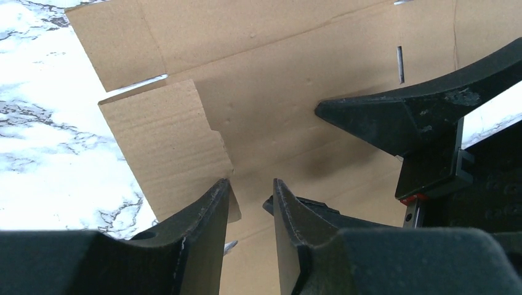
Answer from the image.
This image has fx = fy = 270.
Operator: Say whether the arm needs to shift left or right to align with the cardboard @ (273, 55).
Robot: Right.
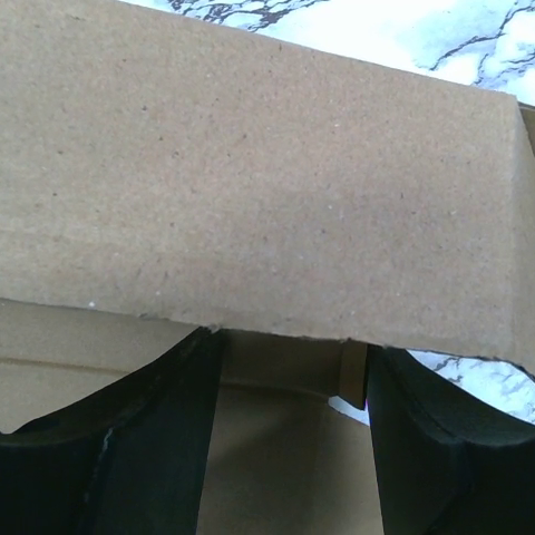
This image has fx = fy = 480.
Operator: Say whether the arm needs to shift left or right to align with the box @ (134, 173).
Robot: Left.
